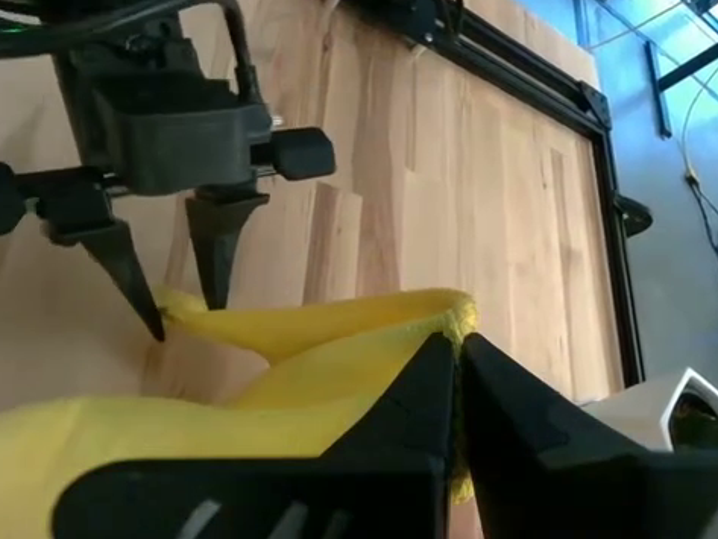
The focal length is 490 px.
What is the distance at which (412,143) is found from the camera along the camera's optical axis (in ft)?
1.642

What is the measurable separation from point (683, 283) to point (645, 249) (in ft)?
1.092

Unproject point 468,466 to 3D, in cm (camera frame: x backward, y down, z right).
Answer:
(-9.2, 3.7, 2.1)

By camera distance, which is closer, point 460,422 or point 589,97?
point 460,422

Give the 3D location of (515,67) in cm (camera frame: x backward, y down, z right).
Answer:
(-62.3, -26.1, 20.3)

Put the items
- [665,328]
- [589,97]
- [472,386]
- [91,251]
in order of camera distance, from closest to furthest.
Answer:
[472,386], [91,251], [589,97], [665,328]

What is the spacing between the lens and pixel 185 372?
0.332 meters

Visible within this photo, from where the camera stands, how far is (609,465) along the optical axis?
0.040 metres

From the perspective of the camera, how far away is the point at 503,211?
0.538 metres

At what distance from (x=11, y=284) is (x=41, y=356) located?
0.148 feet

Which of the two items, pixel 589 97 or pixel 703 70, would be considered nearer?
pixel 589 97

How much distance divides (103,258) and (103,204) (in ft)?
0.082

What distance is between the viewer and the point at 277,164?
0.235 meters

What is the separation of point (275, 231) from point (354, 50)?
226 mm

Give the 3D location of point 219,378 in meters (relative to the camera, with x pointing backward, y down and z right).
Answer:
(-0.340, 0.073, -0.092)

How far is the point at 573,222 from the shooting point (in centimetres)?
60.0

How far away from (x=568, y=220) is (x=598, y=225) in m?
0.063

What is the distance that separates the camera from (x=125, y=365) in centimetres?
31.7

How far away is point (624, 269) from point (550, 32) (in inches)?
14.61

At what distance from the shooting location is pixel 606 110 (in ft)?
2.253

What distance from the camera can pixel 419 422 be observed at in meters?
0.066

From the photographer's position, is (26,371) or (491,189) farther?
(491,189)

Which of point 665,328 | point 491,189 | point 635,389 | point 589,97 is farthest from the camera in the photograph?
point 665,328
